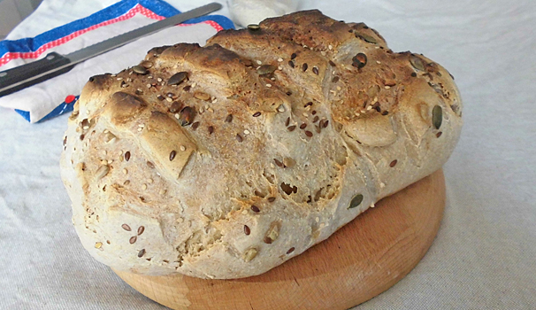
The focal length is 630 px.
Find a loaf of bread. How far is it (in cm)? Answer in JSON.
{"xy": [252, 145], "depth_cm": 42.0}
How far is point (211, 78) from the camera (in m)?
0.44
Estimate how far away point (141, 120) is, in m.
0.41
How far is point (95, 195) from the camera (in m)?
0.41
